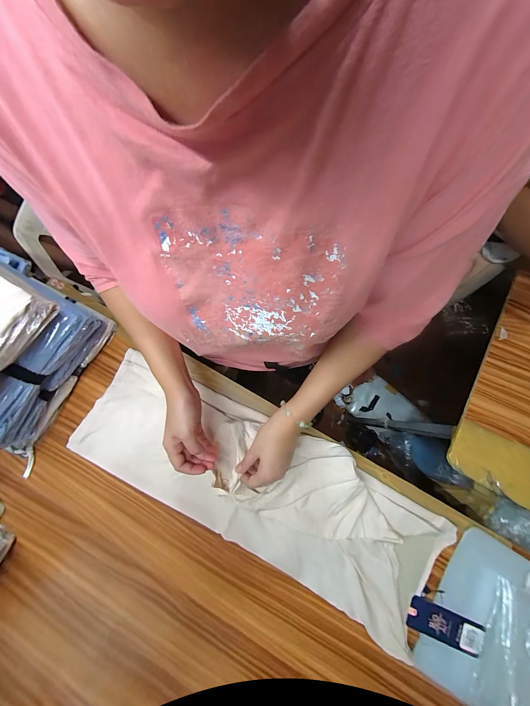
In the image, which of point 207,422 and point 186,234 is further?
point 207,422

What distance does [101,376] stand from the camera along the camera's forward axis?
500mm

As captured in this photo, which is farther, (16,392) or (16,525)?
(16,525)

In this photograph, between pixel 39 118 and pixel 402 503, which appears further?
pixel 402 503

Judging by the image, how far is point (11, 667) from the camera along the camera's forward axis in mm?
403

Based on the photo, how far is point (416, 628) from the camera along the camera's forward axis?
0.399m

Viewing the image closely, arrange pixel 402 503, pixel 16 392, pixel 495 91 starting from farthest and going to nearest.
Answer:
pixel 402 503 > pixel 16 392 > pixel 495 91

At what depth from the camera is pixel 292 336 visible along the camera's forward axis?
251mm

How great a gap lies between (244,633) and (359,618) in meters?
0.185

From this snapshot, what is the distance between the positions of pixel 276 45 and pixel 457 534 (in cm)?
62.6

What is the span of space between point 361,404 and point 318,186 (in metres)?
1.273

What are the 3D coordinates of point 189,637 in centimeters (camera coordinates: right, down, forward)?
(-12.1, 45.4, 39.9)

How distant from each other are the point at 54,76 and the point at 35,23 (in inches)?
0.67

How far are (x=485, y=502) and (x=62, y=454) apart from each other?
787 mm

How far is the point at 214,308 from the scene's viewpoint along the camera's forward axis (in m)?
0.252

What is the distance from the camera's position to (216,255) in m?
0.210

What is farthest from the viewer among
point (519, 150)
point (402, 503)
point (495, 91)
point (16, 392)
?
point (402, 503)

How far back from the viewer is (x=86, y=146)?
153mm

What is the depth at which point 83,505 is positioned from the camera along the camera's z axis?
0.457 metres

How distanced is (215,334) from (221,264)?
84 mm

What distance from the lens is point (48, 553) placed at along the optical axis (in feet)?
1.429

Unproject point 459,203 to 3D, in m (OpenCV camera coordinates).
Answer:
(0.129, -0.099, 0.166)

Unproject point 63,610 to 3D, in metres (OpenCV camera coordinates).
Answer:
(-0.340, 0.434, 0.423)
